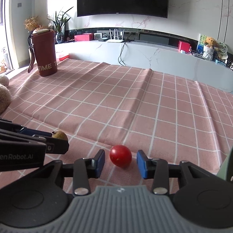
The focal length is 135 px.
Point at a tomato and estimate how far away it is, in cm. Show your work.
Position in the image: (120, 158)
Opposite edges: (110, 150), (131, 161)
Size in pixels = sqrt((131 - 110)^2 + (161 - 150)^2) = 24 px
Actual size: about 2.9 cm
Distance from the camera = focal length * actual size / size in pixels = 135 * 2.9 / 24 = 16.3 cm
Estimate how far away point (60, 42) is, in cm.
160.6
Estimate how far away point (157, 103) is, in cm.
27.4
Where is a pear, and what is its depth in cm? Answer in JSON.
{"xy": [60, 135], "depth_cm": 15.7}
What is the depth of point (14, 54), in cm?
163.4
